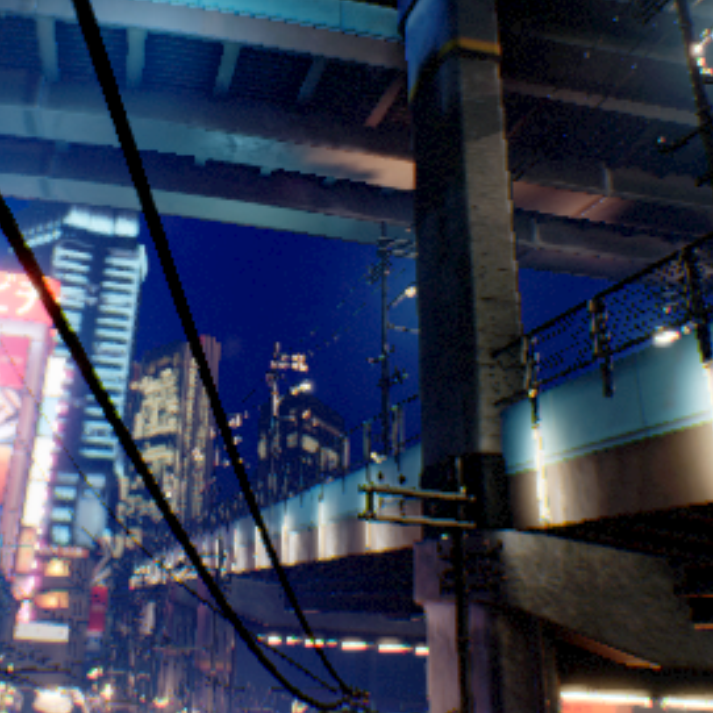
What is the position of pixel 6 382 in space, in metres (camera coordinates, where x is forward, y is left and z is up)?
(66.63, 28.65, -1.97)

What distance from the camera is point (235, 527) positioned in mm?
46240

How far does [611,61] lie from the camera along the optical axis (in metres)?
25.9

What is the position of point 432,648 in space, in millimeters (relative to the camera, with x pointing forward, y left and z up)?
(20722, -1487, -6226)

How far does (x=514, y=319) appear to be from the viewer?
20.9 meters

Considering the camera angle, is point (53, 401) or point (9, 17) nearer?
point (9, 17)

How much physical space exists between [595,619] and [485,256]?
8.00 metres

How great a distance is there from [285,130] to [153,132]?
4856mm

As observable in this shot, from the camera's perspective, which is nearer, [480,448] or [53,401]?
[480,448]

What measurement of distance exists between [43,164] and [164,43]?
9037mm

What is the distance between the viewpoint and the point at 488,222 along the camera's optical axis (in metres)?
21.4

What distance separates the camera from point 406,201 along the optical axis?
1478 inches

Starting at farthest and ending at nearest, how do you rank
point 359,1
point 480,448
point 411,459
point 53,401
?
point 53,401, point 359,1, point 411,459, point 480,448

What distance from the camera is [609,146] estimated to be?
33.7m

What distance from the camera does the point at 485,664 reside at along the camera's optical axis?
18.5 meters

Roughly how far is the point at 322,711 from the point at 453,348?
31.9ft

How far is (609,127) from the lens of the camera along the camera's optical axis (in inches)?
1279

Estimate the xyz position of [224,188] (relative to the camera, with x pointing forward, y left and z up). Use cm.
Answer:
(3463, 561, 726)

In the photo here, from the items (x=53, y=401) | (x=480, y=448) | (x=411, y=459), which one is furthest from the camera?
(x=53, y=401)

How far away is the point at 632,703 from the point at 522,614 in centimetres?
4262

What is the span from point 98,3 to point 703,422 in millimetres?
21560

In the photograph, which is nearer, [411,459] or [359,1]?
[411,459]

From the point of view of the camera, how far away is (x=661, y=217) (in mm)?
36178
